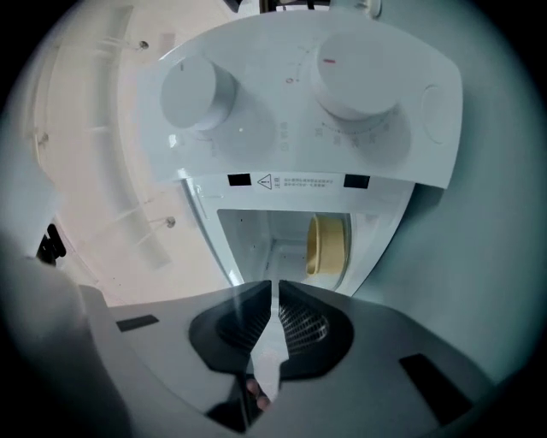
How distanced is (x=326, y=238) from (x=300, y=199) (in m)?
0.107

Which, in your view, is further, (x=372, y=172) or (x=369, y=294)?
(x=369, y=294)

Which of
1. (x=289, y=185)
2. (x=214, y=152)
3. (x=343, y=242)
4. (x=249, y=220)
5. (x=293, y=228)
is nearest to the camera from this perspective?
(x=214, y=152)

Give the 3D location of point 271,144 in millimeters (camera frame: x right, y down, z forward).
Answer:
(-2, -40, 63)

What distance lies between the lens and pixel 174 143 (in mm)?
67

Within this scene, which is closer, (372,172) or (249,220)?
(372,172)

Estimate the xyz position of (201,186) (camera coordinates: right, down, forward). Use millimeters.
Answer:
(-77, -33, 121)

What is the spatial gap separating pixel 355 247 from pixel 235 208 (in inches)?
6.54

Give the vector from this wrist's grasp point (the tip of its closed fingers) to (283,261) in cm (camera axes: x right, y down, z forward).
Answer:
(3.2, 9.2, 31.9)

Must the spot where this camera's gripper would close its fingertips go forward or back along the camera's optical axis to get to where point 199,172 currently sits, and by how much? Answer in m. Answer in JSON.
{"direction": "back", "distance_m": 0.028}

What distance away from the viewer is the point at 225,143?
0.213 feet

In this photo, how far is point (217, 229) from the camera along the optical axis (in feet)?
0.500

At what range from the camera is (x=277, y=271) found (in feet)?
1.281

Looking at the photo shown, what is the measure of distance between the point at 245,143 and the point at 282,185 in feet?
0.166

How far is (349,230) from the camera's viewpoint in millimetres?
181

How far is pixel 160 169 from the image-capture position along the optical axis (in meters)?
0.080

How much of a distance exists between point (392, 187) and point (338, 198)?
53mm

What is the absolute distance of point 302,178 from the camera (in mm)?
101

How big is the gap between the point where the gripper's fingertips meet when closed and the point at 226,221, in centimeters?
8.9

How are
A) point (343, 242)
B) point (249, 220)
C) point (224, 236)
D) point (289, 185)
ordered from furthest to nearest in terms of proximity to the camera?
point (249, 220) → point (343, 242) → point (224, 236) → point (289, 185)

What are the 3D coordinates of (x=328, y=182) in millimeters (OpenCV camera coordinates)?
(43, -30, 100)

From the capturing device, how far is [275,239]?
486 millimetres

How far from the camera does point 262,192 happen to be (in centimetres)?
11.5

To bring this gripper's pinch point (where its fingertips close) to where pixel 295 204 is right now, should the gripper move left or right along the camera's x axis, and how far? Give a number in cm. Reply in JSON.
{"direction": "right", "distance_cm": 2.5}

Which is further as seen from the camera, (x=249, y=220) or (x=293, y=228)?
(x=293, y=228)

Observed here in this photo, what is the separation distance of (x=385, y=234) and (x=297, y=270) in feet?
1.041

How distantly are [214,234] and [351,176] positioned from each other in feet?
0.544
